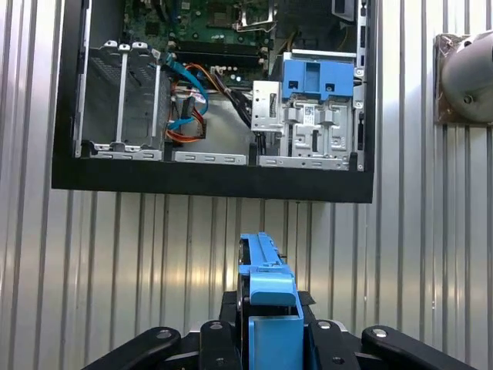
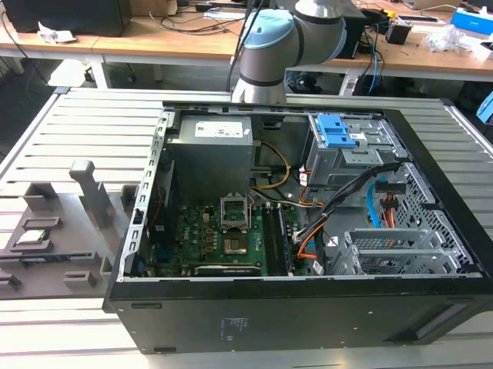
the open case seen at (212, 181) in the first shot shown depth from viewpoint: 33.8 cm.
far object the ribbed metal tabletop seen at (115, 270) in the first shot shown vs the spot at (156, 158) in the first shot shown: The ribbed metal tabletop seen at (115, 270) in the first shot shown.
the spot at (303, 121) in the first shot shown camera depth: 35.5 cm.
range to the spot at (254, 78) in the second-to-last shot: 50.4 cm.
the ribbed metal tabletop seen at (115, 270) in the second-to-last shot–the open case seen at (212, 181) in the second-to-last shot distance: 27.9 cm.
